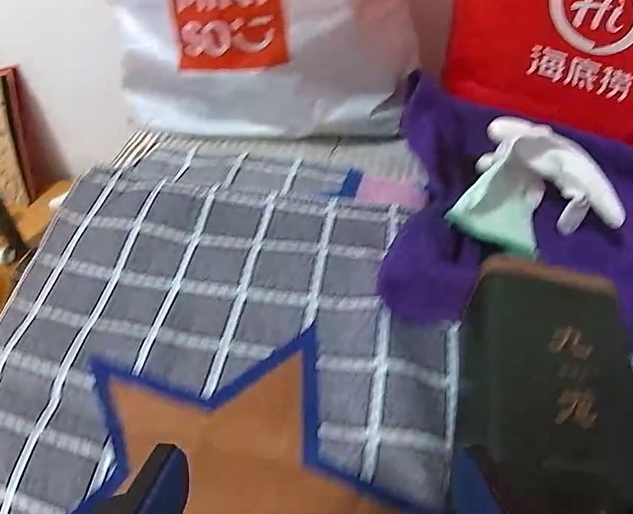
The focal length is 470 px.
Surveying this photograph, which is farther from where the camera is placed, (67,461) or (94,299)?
(94,299)

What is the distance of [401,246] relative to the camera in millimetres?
256

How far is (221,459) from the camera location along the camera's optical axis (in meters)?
0.206

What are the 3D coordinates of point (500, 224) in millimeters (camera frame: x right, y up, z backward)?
(121, 24, -294)

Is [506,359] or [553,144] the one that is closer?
[506,359]

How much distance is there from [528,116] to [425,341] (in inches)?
9.87

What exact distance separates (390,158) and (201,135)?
15.9 centimetres

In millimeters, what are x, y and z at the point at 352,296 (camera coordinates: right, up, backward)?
(21, -23, -275)

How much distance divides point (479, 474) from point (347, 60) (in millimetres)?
294

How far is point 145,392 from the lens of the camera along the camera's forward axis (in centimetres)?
22.9

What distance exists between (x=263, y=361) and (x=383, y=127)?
22.5 cm

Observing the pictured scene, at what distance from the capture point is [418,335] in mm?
258

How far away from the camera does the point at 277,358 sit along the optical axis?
24.8 cm

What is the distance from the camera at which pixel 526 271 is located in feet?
0.703

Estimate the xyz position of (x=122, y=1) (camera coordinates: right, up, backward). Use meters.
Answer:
(-0.151, 0.210, -0.313)

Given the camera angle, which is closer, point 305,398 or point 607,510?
point 607,510

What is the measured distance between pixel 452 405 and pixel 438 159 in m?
0.175

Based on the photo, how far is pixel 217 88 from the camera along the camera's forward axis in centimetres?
33.9

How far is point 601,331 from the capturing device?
18.9cm

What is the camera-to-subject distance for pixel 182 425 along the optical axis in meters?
0.217

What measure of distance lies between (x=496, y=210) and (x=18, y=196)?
0.655 metres

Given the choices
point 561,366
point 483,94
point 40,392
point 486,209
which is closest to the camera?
point 561,366

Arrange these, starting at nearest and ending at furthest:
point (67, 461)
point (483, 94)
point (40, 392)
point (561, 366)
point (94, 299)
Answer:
point (561, 366)
point (67, 461)
point (40, 392)
point (94, 299)
point (483, 94)
